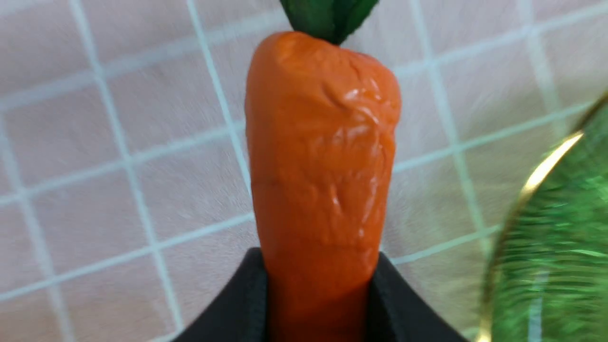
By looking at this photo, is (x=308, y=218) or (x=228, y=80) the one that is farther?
(x=228, y=80)

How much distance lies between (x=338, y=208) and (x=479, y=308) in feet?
0.375

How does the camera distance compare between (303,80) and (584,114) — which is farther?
(584,114)

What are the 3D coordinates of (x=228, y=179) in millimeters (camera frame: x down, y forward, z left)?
(1, 165, 30)

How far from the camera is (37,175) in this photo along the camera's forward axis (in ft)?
0.516

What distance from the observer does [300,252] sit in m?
0.091

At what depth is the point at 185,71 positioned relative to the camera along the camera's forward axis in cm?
16.6

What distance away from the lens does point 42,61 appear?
0.524 feet

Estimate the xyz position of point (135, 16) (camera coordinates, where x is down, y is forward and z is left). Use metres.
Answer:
(-0.061, 0.165, 0.065)

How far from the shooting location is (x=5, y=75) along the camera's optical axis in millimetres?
158

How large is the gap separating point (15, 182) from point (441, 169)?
160mm

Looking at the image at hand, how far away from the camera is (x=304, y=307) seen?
0.305ft

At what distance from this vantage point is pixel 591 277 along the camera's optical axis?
0.590ft

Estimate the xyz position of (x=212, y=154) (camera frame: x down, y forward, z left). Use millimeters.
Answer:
(-8, 165, 36)

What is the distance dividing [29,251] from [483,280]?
0.173 meters

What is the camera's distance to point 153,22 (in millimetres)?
165

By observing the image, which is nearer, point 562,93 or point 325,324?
point 325,324

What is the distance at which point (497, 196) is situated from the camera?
172mm

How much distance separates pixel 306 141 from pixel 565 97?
14.3 centimetres

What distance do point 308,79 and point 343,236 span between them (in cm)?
3.3
